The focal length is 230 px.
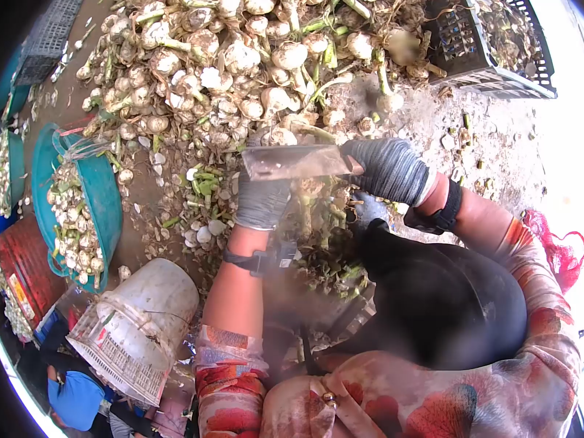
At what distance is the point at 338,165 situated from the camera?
28.1cm

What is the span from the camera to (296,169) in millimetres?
257

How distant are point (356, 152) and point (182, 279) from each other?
57.2cm

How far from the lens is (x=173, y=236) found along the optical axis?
574 millimetres

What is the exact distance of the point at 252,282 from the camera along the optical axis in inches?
11.32

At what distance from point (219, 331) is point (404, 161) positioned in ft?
1.061

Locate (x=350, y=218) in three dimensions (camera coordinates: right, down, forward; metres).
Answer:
(0.128, -0.002, 0.480)

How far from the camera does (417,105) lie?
0.412m

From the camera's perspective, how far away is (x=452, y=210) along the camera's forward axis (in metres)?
0.238

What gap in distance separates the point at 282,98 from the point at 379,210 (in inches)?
12.39

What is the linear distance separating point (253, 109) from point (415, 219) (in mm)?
350

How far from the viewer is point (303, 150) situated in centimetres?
27.9

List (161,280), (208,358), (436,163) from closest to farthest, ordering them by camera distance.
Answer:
1. (208,358)
2. (436,163)
3. (161,280)

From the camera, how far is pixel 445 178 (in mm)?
249

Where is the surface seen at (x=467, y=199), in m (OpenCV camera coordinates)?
(0.234, -0.028, 0.232)

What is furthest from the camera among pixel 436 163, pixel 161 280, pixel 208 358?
pixel 161 280

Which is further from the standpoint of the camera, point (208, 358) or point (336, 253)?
point (336, 253)

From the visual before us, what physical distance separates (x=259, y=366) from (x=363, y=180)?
298 mm

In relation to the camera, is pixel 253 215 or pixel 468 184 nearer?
pixel 253 215

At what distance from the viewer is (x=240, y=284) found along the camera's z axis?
0.270 meters

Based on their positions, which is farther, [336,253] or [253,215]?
[336,253]

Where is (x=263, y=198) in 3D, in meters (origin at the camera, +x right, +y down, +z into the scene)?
(-0.036, -0.026, 0.282)

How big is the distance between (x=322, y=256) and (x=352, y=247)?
0.077m
